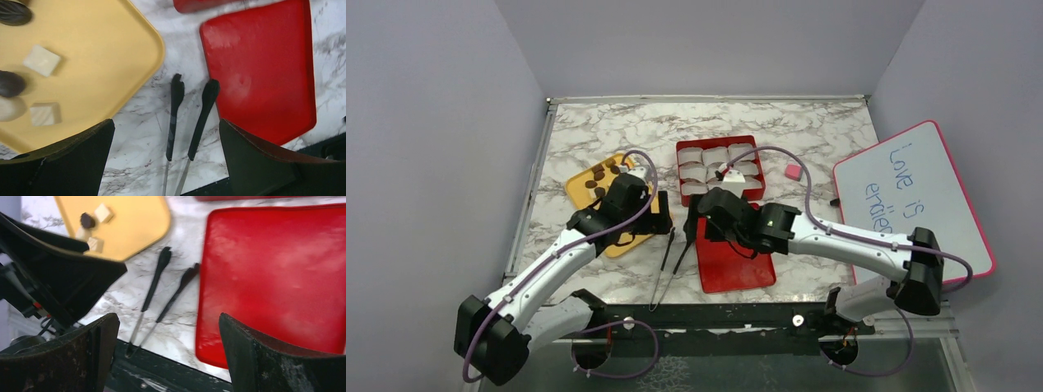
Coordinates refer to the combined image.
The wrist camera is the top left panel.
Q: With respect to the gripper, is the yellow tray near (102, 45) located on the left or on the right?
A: Left
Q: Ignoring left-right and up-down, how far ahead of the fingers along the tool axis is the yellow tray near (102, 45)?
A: 11.4 cm
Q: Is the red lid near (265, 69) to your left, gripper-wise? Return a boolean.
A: False
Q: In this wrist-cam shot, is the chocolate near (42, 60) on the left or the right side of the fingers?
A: Left
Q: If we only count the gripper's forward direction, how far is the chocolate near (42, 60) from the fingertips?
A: 7.6 cm
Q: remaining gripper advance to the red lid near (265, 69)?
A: 15.0 cm
